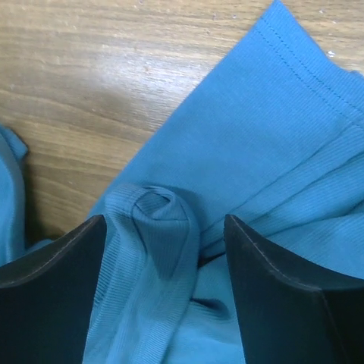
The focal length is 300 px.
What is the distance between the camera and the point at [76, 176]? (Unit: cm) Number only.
21.6
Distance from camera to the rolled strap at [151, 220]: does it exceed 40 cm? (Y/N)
N
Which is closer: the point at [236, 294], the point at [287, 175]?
point at [236, 294]
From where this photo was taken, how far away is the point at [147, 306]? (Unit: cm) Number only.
17.6
